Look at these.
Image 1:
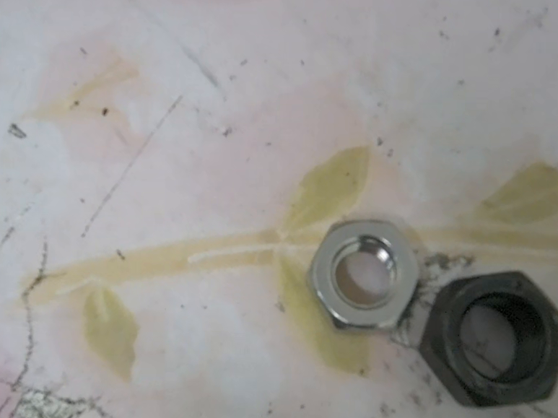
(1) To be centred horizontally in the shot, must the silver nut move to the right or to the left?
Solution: Left.
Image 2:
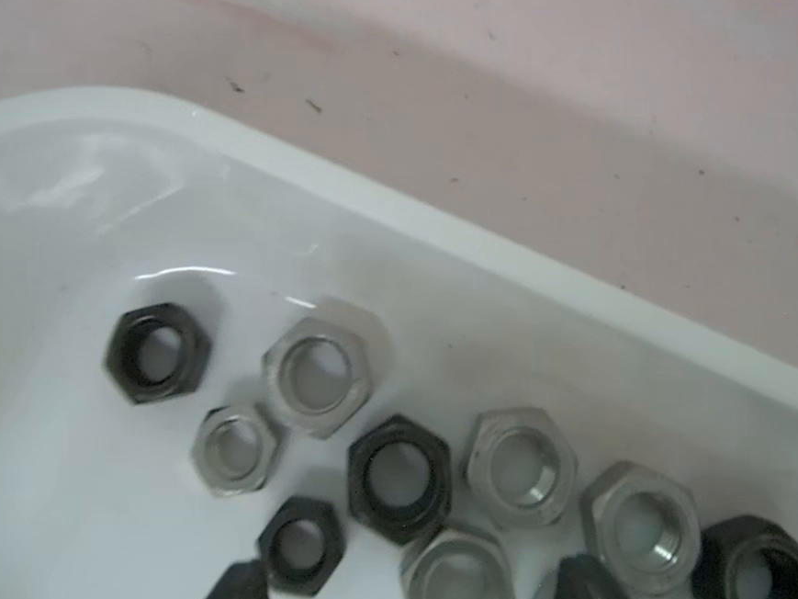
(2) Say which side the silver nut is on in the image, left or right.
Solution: Right.
